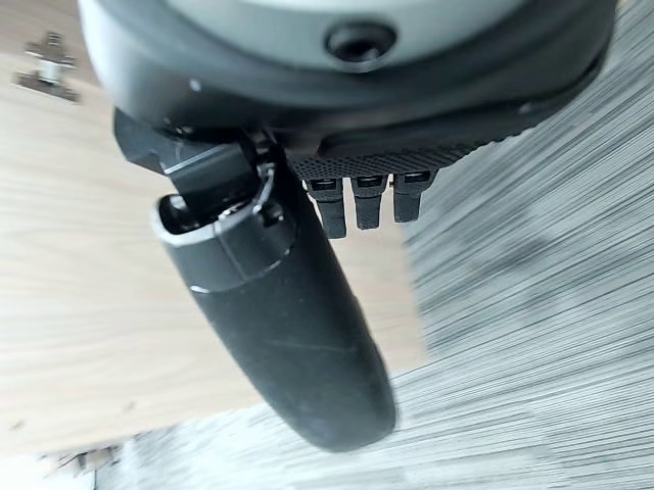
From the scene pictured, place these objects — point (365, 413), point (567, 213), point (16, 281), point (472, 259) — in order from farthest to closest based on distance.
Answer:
1. point (472, 259)
2. point (567, 213)
3. point (16, 281)
4. point (365, 413)

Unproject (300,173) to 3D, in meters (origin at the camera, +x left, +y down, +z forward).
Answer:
(0.007, -0.022, 0.082)

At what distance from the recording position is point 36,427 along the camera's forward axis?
30.6 cm

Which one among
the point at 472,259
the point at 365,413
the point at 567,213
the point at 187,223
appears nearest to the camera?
the point at 187,223

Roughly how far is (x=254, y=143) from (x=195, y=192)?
1.5 cm

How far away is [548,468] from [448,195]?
1.871 feet

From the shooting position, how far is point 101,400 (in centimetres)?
34.4

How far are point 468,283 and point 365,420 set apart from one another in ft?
2.201

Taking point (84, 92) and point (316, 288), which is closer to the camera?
point (316, 288)

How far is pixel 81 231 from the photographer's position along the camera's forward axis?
375mm

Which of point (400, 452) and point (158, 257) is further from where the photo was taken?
point (400, 452)

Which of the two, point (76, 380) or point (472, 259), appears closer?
point (76, 380)

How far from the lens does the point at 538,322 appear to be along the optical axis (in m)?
0.582

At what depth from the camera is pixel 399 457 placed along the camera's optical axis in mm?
782

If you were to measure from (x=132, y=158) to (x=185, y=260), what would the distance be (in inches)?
0.87

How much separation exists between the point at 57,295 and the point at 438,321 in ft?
2.290

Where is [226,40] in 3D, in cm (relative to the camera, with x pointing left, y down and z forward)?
(1.4, -3.0, 4.3)

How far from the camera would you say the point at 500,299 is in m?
0.635

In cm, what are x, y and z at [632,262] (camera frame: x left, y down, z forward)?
(-48.6, 1.2, 49.1)

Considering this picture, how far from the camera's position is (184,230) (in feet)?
0.212

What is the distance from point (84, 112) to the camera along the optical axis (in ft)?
1.349

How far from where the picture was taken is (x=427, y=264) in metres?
0.775
